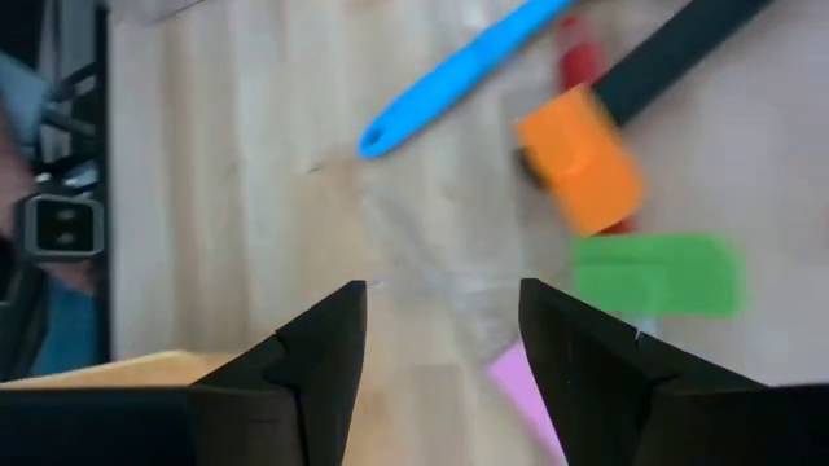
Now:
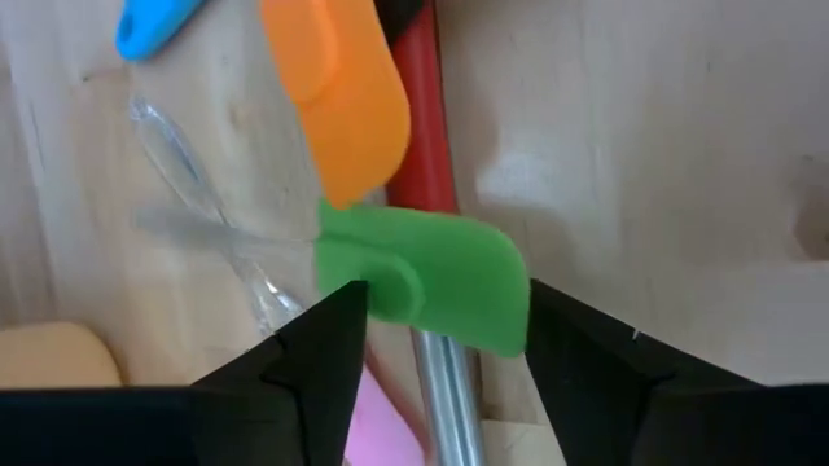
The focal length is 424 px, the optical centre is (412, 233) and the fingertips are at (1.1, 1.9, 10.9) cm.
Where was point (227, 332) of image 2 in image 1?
[428, 353]
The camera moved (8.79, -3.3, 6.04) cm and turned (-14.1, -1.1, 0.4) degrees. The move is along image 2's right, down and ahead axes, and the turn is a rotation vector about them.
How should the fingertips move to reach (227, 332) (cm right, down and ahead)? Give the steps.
Match in image 1: (428, 353)
Lens distortion: small
Without the rotation = (428, 353) rotated by (14.1, 1.1, -0.4) degrees = (436, 246)
Parallax in x = 436 - 227 = 209 px
Pixels from centre = 436 - 412 = 24 px
Depth = (focal length * move right - pixels from centre * move ahead) / parallax = (424 * 8.79 - 24 * 6.04) / 209 = (3726.96 - 144.96) / 209 = 3582 / 209 = 17.1 cm
Right of the camera = (x - centre x) * depth / focal length = (227 - 412) * 17.1 / 424 = -7.5 cm
Down from the camera = (y - centre y) * depth / focal length = (332 - 233) * 17.1 / 424 = 4.0 cm
From the fingertips = (right, down, depth) - fingertips = (-7.5, 4.0, 17.1) - (1.1, 1.9, 10.9) = (-8.6, 2.1, 6.2) cm
Between the fingers? no
